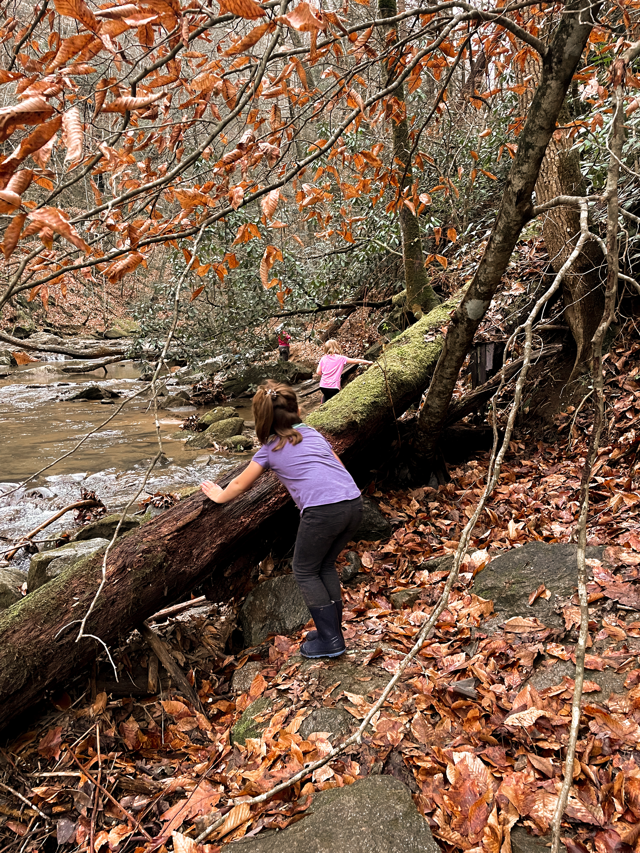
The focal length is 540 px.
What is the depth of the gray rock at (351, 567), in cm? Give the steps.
Opposite edges: (353, 551), (344, 582)
Physical size ≈ 26.8 cm
Apparent size = sqrt((353 - 344)^2 + (582 - 551)^2) = 32 px
Distance = focal length * physical size / apparent size = 540 * 26.8 / 32 = 452.2 cm
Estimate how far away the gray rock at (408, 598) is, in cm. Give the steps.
Opposite edges: (389, 597), (422, 591)
Physical size ≈ 23.7 cm
Apparent size = sqrt((422 - 389)^2 + (597 - 591)^2) = 34 px
Distance = focal length * physical size / apparent size = 540 * 23.7 / 34 = 376.4 cm
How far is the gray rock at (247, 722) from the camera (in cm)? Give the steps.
Opposite edges: (265, 697), (231, 744)
Physical size ≈ 31.7 cm
Apparent size = sqrt((265 - 231)^2 + (744 - 697)^2) = 58 px
Distance = focal length * physical size / apparent size = 540 * 31.7 / 58 = 295.1 cm
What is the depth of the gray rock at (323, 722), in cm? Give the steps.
Opposite edges: (301, 724), (354, 722)
Physical size ≈ 27.0 cm
Apparent size = sqrt((354 - 301)^2 + (724 - 722)^2) = 53 px
Distance = focal length * physical size / apparent size = 540 * 27.0 / 53 = 275.1 cm
